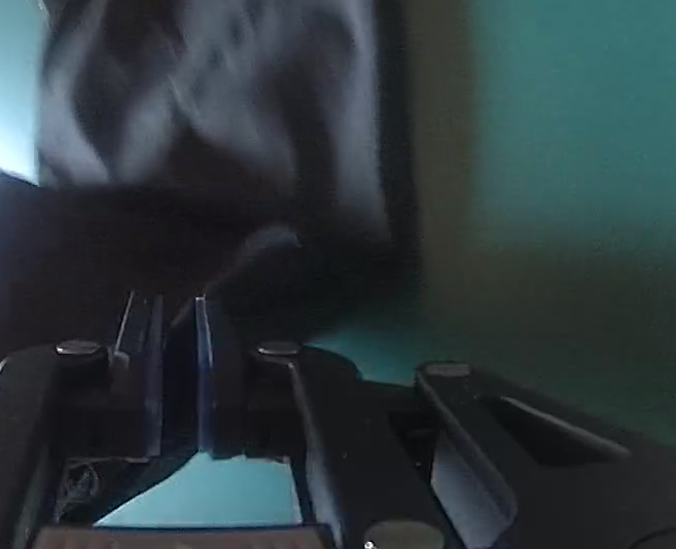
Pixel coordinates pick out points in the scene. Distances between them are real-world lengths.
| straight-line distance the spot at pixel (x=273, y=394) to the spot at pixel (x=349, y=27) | 6.7 inches |
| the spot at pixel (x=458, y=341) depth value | 8.8 inches |
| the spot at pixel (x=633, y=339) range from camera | 7.9 inches |
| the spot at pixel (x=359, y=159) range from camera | 9.3 inches |
